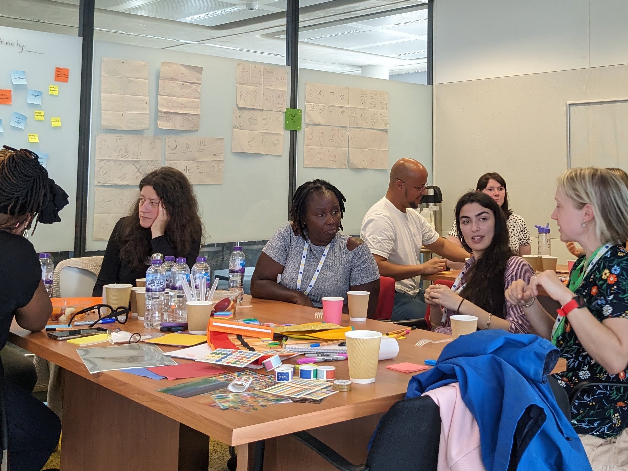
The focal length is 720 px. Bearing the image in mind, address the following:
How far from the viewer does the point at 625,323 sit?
203cm

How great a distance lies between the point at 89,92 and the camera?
459 cm

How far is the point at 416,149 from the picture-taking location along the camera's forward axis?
6.52 metres

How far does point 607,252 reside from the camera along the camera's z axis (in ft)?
7.18

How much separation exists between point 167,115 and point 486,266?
282 centimetres

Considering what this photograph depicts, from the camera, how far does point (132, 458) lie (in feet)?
8.01

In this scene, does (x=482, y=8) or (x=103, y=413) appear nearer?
(x=103, y=413)

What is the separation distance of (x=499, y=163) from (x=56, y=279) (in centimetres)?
389

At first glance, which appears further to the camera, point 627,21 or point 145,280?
point 627,21

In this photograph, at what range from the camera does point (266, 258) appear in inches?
137

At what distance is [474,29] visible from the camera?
6315 mm

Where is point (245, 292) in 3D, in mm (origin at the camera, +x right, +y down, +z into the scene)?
(-489, 414, 5230)

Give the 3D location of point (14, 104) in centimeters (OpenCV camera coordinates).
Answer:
(-174, -76, 431)

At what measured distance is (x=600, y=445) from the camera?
2.07 m

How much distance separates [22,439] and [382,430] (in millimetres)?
1479

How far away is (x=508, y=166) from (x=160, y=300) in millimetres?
4238

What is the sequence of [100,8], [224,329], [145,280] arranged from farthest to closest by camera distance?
[100,8] > [145,280] > [224,329]

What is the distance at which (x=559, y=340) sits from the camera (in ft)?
7.37

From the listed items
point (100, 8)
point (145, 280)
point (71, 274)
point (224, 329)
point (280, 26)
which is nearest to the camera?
point (224, 329)

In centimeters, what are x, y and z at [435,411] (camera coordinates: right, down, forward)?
(26, 37, 151)

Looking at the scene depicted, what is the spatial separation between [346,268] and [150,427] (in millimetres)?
1355

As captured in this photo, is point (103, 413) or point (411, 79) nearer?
point (103, 413)

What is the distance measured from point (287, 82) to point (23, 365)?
3076 millimetres
